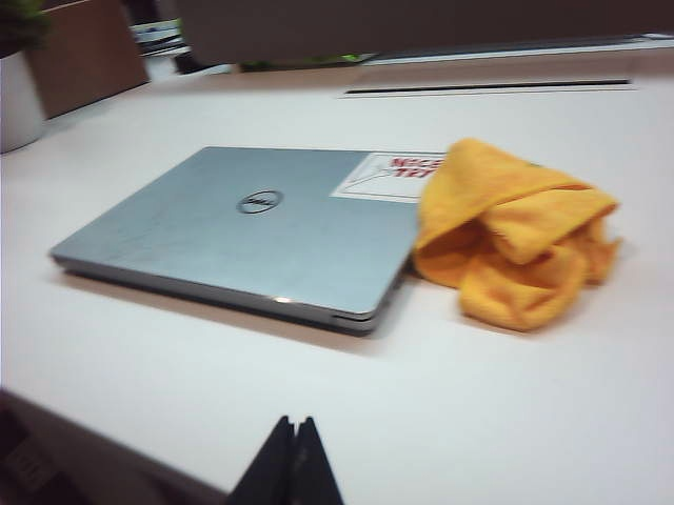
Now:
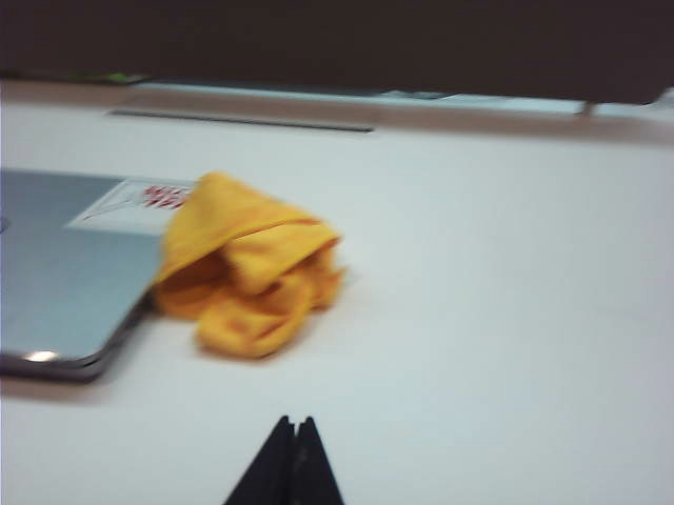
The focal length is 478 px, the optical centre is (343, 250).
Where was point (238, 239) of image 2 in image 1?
[500, 206]
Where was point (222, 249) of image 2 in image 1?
[483, 216]
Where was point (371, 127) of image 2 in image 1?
[627, 79]
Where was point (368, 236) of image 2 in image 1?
[641, 203]
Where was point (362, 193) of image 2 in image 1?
[627, 154]
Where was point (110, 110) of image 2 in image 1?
[345, 90]
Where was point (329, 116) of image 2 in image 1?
[572, 71]
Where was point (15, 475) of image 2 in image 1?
[313, 410]
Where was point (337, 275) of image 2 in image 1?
[612, 247]
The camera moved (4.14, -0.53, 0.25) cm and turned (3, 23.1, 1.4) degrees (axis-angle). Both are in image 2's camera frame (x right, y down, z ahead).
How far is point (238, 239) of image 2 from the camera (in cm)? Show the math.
Same point in image 1: (500, 206)
Lens distortion: small
Without the rotation = (500, 206) rotated by (-3, -23.1, -1.4) degrees = (301, 232)
Parallax in x = 301 - 238 = 63 px
Pixels from centre = 301 - 343 = -42 px
Depth = (focal length * move right - pixels from centre * move ahead) / parallax = (478 * 4.14 - (-42) * 0.25) / 63 = (1978.92 - (-10.5)) / 63 = 1989.42 / 63 = 31.6 cm
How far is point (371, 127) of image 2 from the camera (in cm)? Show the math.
Same point in image 1: (627, 79)
Lens distortion: small
Without the rotation = (627, 79) rotated by (-3, -23.1, -1.4) degrees = (401, 123)
Parallax in x = 401 - 371 = 30 px
Pixels from centre = 401 - 343 = 58 px
Depth = (focal length * move right - pixels from centre * move ahead) / parallax = (478 * 4.14 - 58 * 0.25) / 30 = (1978.92 - 14.5) / 30 = 1964.42 / 30 = 65.5 cm
